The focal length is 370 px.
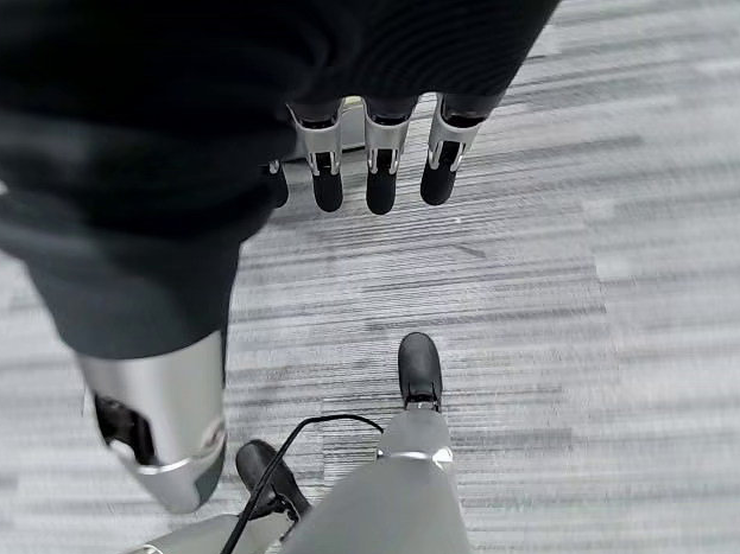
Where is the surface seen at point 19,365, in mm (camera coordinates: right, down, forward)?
(-689, 175, 700)

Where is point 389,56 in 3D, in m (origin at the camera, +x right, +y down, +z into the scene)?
(0.003, -0.040, 0.071)

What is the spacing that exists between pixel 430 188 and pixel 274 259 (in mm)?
540

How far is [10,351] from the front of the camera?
71.1 cm

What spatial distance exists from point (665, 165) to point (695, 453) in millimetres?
453

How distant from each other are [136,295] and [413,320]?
23.22 inches

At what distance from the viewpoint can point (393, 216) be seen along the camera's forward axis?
0.682 meters

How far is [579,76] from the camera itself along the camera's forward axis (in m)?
0.699

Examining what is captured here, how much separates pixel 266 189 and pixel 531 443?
2.074ft

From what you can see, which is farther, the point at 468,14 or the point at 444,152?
the point at 444,152

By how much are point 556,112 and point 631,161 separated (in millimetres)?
150

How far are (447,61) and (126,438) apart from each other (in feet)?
0.330

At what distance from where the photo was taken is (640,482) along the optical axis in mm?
550

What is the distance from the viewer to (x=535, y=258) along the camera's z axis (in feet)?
2.096

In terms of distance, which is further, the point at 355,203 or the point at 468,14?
the point at 355,203

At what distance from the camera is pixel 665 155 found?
65.5 cm

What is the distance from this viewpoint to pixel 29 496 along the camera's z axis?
2.102 ft

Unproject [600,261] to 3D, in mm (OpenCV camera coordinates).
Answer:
(371, -24, 627)

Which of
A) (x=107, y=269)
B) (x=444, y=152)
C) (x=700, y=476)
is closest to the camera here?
(x=107, y=269)

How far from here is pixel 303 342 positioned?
0.647m

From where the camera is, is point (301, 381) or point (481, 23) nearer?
point (481, 23)

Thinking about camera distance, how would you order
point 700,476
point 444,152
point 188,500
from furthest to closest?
point 700,476, point 444,152, point 188,500

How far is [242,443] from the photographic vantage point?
618 mm
